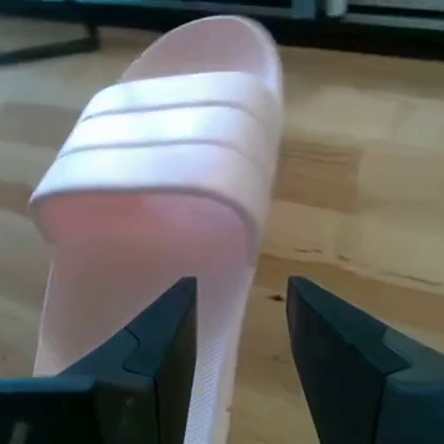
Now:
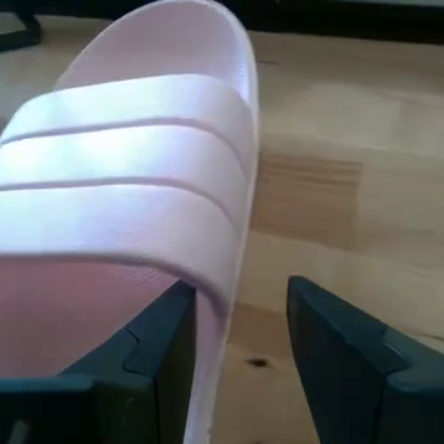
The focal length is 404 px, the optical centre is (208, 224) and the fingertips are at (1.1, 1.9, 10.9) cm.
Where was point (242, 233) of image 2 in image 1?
[269, 185]
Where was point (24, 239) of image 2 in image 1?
[113, 178]
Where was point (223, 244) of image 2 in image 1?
[258, 188]
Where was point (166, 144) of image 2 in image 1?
[214, 118]
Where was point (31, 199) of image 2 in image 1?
[114, 154]
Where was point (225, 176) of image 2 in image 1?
[257, 143]
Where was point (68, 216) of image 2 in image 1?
[144, 164]
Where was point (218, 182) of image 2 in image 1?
[253, 147]
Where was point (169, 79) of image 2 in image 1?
[217, 75]
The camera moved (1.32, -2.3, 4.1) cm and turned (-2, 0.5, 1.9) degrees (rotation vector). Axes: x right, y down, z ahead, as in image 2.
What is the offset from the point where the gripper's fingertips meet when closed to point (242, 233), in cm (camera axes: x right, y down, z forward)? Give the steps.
Same point in image 1: (269, 185)
Lens distortion: small
Without the rotation = (269, 185) rotated by (2, -0.5, -1.9) degrees = (264, 169)
Disparity in y = 169 - 233 = -64 px
Pixels from centre = 169 - 224 = -55 px
Depth = (focal length * move down - pixels from centre * move ahead) / disparity = (404 * (-2.3) - (-55) * 4.1) / (-64) = (-929.2 - (-225.5)) / (-64) = -703.7 / (-64) = 11.0 cm
Right of the camera = (x - centre x) * depth / focal length = (242 - 208) * 11.0 / 404 = 0.9 cm
Down from the camera = (y - centre y) * depth / focal length = (233 - 224) * 11.0 / 404 = 0.2 cm
Offset = (right, down, depth) - fingertips = (0.9, 0.2, 11.0) - (1.1, 1.9, 10.9) = (-0.2, -1.7, 0.1) cm
Between the fingers? maybe
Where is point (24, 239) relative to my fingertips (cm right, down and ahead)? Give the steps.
Same point in image 1: (113, 178)
Lens distortion: small
Without the rotation = (113, 178) rotated by (2, -0.5, -1.9) degrees = (107, 167)
Disparity in x = 107 - 24 = 83 px
Pixels from centre = 107 - 208 = -101 px
Depth = (focal length * move right - pixels from centre * move ahead) / disparity = (404 * 1.32 - (-101) * 4.1) / 83 = (533.28 - (-414.1)) / 83 = 947.38 / 83 = 11.4 cm
Right of the camera = (x - centre x) * depth / focal length = (24 - 208) * 11.4 / 404 = -5.2 cm
Down from the camera = (y - centre y) * depth / focal length = (239 - 224) * 11.4 / 404 = 0.4 cm
Offset = (right, down, depth) - fingertips = (-5.2, 0.4, 11.4) - (1.1, 1.9, 10.9) = (-6.3, -1.5, 0.5) cm
Between the fingers? no
